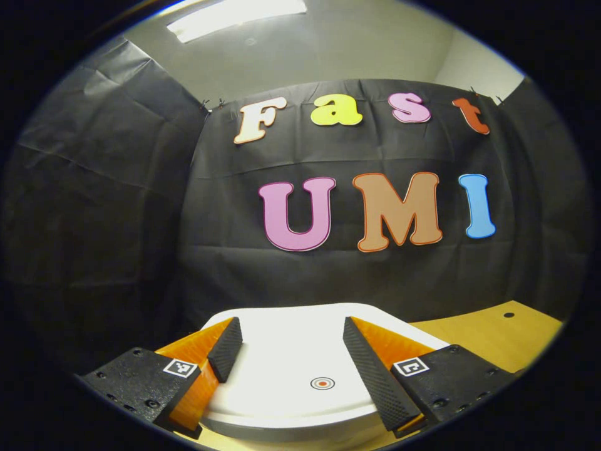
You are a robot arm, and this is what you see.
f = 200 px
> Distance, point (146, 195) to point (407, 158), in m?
1.014 m
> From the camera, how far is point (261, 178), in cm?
76.3 cm
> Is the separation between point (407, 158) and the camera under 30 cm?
no
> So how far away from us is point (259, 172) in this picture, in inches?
30.3 in
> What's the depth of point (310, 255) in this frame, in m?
0.699 m
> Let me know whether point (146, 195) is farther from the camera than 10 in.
yes
